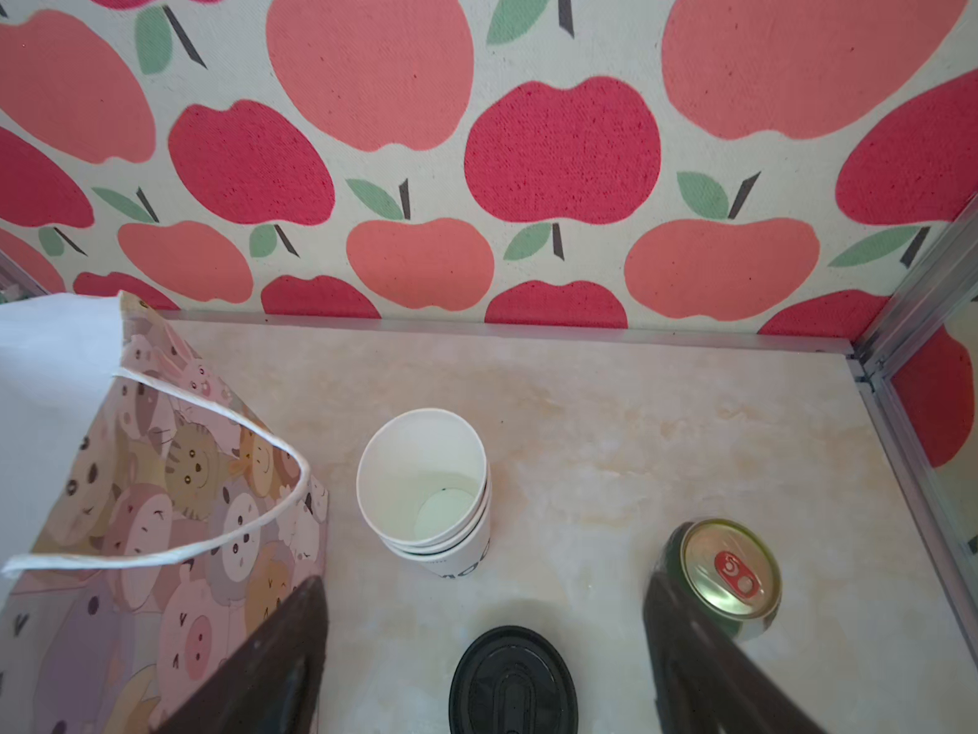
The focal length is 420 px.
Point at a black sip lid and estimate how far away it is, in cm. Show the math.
Position in the image: (511, 688)
Edge pixels: (451, 687), (574, 687)
Size in pixels = 574 - 451 = 123 px
Real size ~ 8.6 cm
Depth = focal length * real size / size in pixels = 420 * 8.6 / 123 = 29.4 cm
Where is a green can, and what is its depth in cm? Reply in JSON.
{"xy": [728, 570], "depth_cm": 24.7}
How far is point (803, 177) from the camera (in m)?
0.378
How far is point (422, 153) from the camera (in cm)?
42.1
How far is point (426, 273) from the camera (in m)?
0.531
